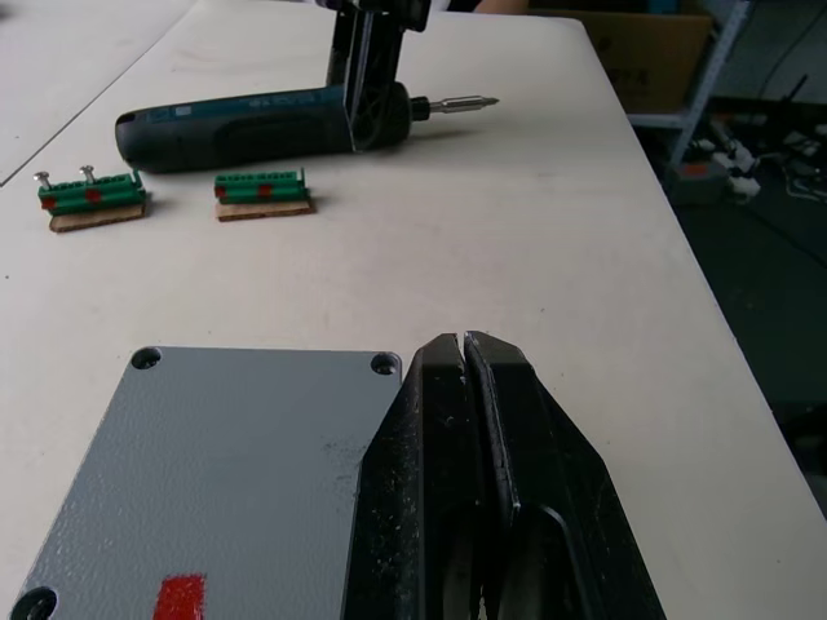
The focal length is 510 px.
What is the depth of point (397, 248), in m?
0.26
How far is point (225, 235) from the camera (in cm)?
26.1
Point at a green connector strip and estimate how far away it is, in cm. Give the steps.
Location: (268, 186)
Edges: (214, 189), (303, 184)
Apparent span = √((303 - 214)² + (189 - 184)²) = 89 px
True span ≈ 4.6 cm
Distance = focal length × true span / apparent span = 510 × 4.6 / 89 = 26.4 cm
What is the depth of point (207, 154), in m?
0.29
